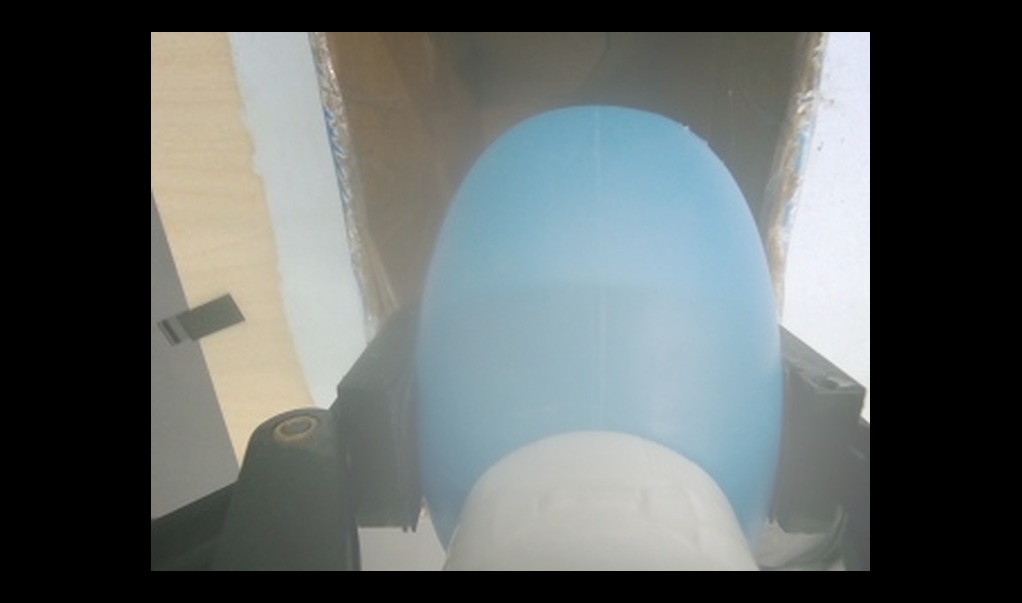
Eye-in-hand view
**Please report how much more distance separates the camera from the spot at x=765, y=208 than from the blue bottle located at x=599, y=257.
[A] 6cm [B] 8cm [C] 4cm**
C

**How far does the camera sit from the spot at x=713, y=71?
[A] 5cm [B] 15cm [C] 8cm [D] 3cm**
B

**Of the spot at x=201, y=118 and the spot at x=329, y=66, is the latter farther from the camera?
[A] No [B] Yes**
A

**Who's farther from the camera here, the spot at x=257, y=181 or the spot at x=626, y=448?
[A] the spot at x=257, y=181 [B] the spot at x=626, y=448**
A

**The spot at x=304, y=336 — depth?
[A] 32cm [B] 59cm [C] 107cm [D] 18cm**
A

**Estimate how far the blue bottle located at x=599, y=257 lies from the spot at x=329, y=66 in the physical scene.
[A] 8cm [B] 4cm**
A

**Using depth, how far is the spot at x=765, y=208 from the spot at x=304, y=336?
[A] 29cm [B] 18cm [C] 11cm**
A

